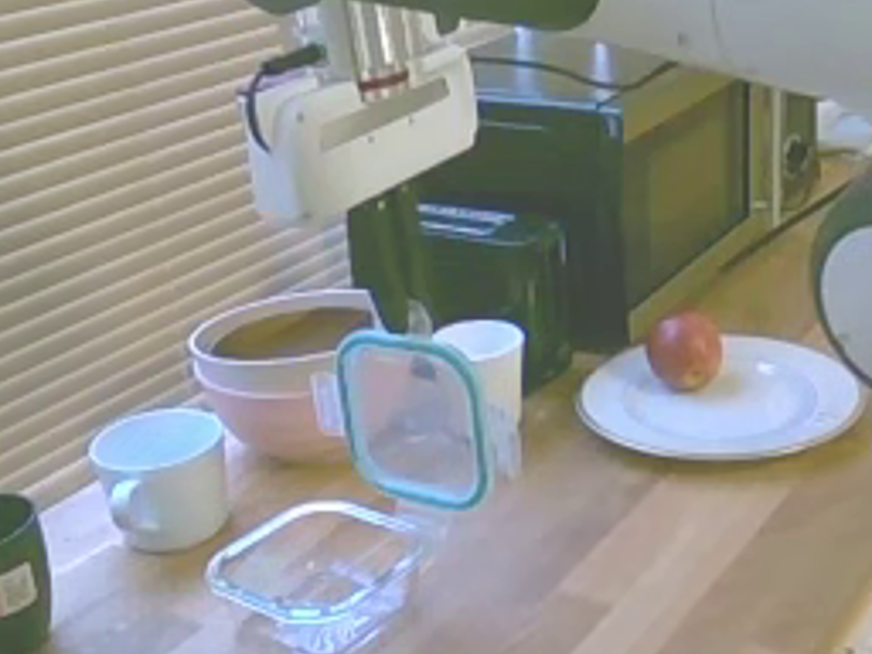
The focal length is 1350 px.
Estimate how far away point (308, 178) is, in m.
0.788
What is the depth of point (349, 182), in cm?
82.0
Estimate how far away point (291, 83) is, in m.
0.786
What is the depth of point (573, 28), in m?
0.590
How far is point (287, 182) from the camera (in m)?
0.777
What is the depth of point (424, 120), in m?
0.876
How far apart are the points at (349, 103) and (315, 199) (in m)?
0.065
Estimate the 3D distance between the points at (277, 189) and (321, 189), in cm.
2.9
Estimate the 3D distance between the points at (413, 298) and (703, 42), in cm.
36.9
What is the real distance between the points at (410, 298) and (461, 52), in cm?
16.5
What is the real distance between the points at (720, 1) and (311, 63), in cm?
32.6
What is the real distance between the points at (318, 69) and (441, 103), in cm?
11.0
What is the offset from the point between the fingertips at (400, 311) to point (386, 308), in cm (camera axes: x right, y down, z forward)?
-0.8, -0.2, -0.8
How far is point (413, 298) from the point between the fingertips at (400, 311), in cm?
1.6
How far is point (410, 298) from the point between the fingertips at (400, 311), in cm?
1.6
